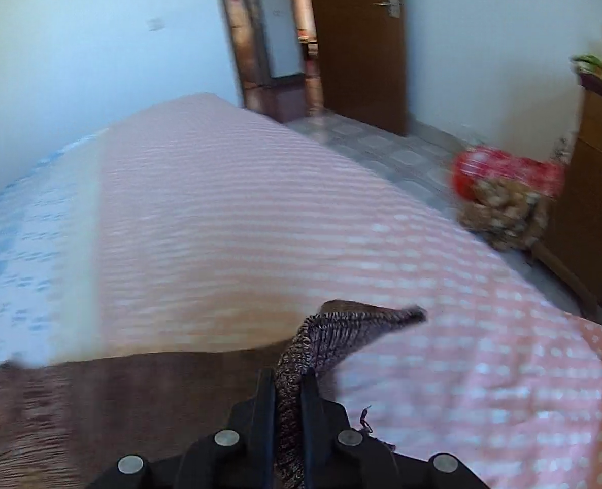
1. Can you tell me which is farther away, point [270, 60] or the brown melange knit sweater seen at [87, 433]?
Point [270, 60]
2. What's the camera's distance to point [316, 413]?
8.1 cm
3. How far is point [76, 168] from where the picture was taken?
67.3 cm
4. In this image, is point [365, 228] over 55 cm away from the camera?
No
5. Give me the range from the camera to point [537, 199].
93.5 cm
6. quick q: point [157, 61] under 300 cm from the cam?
Yes
